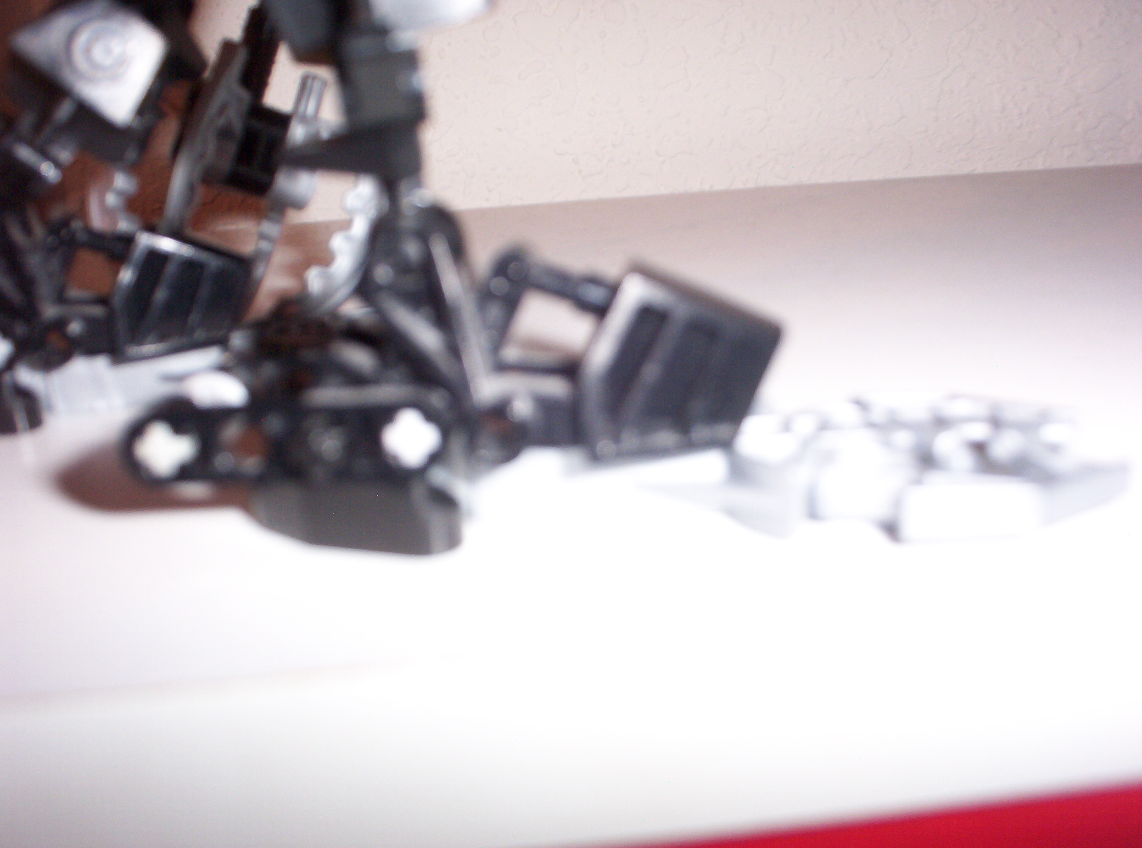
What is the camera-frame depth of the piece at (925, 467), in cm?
12.5
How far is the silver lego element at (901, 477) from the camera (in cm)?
12.5
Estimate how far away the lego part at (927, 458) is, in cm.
12.5
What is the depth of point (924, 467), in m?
0.120
